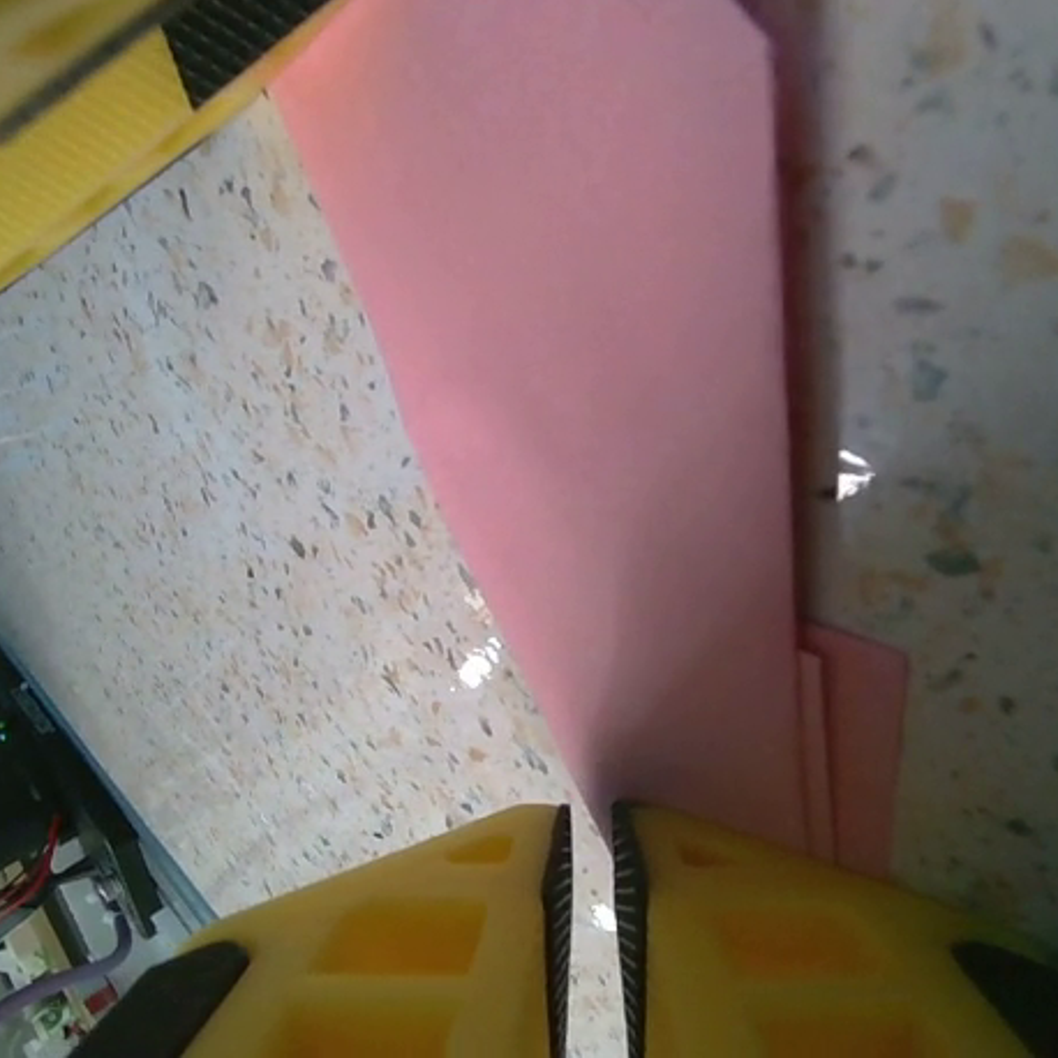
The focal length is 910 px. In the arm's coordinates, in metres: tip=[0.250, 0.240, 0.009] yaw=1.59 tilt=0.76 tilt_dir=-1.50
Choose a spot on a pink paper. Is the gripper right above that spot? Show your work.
Pink paper: at (537, 139)
Spot straight below the gripper: (617, 831)
Gap right in the picture ≈ -0.007 m
Gap up in the picture ≈ 0.067 m
Picture right, in the arm's axes = (cos(yaw), sin(yaw)) = (cos(1.59), sin(1.59)) = (-0.019, 1.000)
Picture up, in the arm's axes = (-sin(yaw), cos(yaw)) = (-1.000, -0.019)
Move = gap right × picture right + gap up × picture up = -0.007 × (-0.019, 1.000) + 0.067 × (-1.000, -0.019) = (-0.067, -0.008) m
Goal = tip + move = (0.250, 0.240) + (-0.067, -0.008) = (0.183, 0.232) m
Distance to move = √((-0.067)² + (-0.008)²) = 0.067 m
Lined up (within 0.02 m)? 0.067 ≥ 0.02, so no
